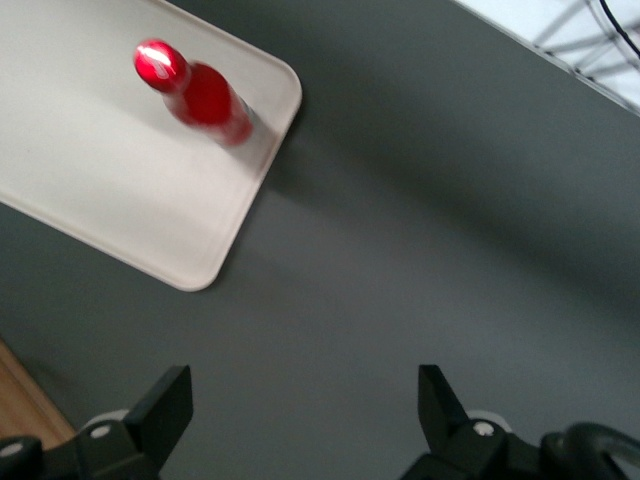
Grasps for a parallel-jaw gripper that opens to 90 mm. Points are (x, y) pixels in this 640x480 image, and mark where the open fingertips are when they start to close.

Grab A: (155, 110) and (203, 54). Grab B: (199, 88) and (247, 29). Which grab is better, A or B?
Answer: A

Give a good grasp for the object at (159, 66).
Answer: [[150, 107], [197, 48]]

